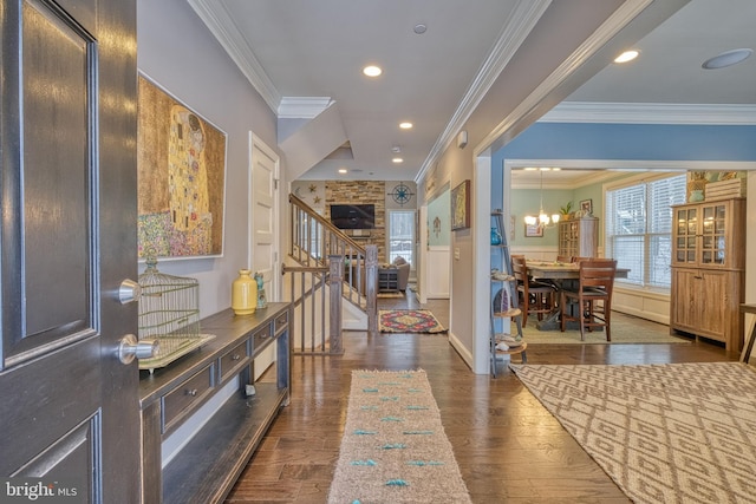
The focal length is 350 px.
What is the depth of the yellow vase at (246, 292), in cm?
223.4
